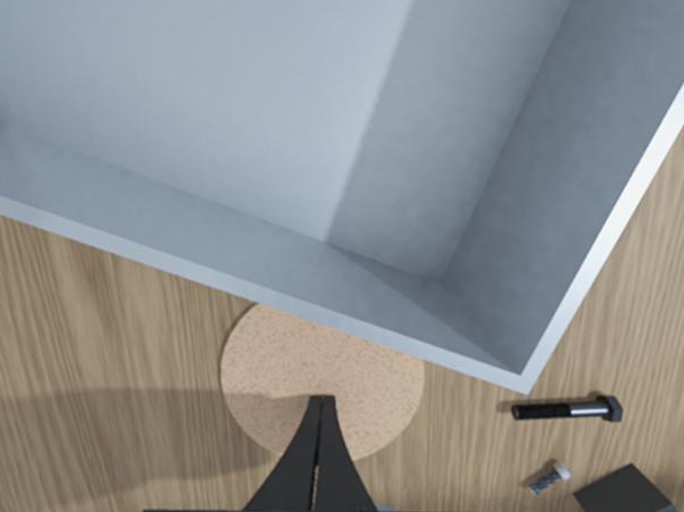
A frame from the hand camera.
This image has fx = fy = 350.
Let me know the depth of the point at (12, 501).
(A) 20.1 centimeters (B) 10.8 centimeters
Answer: (A) 20.1 centimeters
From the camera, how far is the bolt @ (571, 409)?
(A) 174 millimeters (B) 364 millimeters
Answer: (A) 174 millimeters
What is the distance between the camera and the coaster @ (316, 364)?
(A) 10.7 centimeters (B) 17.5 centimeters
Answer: (B) 17.5 centimeters
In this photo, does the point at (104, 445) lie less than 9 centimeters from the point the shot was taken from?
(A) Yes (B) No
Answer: (B) No
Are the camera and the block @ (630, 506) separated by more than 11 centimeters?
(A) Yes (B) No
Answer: (A) Yes
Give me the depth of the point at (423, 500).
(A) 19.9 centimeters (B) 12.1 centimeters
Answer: (A) 19.9 centimeters
